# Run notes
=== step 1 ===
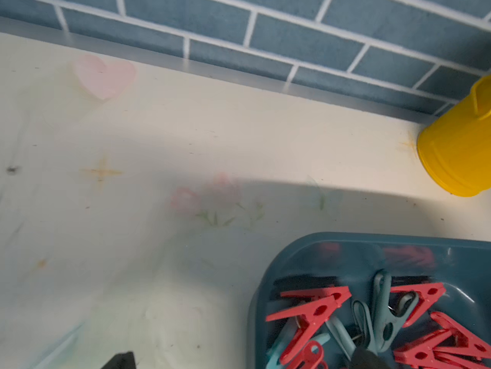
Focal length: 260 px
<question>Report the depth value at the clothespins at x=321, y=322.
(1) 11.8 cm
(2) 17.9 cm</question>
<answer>2</answer>
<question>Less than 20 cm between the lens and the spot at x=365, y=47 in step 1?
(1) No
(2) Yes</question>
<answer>1</answer>
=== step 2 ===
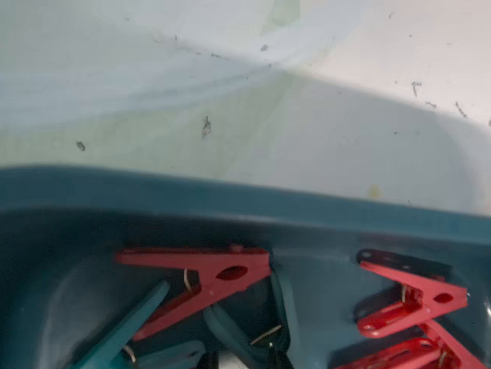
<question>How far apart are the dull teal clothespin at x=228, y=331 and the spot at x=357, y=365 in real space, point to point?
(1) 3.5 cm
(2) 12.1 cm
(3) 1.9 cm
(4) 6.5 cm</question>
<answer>4</answer>
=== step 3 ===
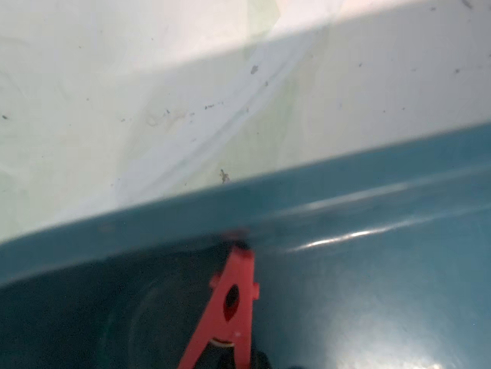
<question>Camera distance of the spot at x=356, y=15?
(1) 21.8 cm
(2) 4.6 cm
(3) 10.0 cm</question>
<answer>3</answer>
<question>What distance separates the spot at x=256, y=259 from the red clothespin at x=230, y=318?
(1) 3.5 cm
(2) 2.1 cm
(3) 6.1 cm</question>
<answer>2</answer>
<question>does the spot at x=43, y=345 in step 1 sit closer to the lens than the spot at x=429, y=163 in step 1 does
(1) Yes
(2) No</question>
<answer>1</answer>
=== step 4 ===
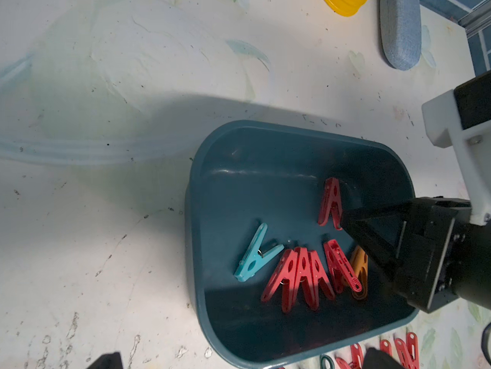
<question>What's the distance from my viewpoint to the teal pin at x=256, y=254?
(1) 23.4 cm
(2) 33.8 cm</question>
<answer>1</answer>
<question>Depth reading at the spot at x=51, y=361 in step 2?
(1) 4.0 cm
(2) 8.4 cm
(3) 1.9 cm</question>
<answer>2</answer>
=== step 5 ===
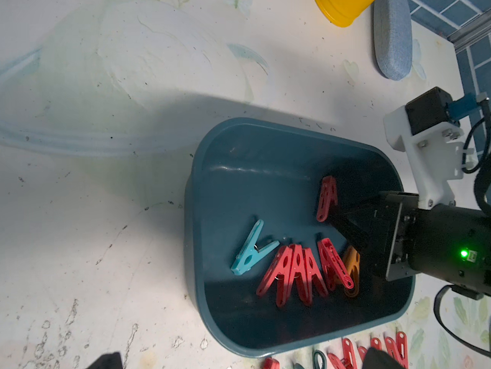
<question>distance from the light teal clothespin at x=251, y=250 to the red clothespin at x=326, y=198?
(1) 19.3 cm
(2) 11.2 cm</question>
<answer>2</answer>
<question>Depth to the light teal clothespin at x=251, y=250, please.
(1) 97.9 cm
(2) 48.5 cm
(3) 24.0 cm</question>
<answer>3</answer>
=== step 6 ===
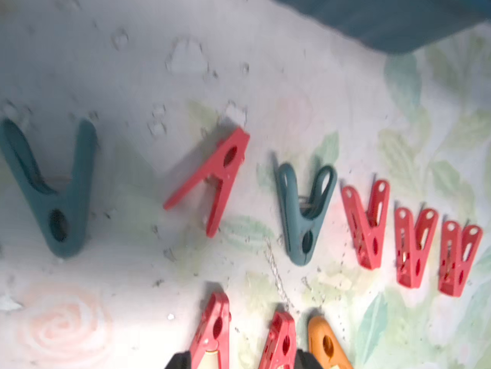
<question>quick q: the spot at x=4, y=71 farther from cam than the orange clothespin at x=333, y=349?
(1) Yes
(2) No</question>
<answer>2</answer>
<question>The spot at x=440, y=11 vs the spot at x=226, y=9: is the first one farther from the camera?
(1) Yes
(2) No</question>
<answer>2</answer>
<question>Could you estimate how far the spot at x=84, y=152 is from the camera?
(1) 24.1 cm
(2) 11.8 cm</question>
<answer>2</answer>
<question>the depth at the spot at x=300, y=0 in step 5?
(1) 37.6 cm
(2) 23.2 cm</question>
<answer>1</answer>
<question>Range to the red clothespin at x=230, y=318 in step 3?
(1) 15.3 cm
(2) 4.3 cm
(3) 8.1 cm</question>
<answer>3</answer>
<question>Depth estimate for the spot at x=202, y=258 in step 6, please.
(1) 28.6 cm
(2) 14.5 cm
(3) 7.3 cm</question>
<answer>2</answer>
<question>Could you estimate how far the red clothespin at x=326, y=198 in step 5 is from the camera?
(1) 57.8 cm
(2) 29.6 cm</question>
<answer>2</answer>
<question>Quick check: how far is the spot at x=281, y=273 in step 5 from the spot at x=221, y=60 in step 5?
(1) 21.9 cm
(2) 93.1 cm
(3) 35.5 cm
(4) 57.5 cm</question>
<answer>1</answer>
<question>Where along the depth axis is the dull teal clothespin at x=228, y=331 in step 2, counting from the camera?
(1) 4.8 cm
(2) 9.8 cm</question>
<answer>2</answer>
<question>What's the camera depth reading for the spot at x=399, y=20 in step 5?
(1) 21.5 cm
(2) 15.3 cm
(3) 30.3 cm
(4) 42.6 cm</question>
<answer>4</answer>
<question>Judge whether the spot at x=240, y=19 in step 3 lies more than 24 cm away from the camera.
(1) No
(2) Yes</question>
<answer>1</answer>
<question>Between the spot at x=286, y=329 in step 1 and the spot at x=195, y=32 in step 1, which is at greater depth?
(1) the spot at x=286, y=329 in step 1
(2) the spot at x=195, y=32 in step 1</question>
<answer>2</answer>
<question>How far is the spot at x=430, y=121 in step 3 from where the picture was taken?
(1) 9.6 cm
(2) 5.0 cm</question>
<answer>1</answer>
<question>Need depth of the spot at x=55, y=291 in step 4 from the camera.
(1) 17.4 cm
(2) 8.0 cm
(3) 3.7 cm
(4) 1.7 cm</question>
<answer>1</answer>
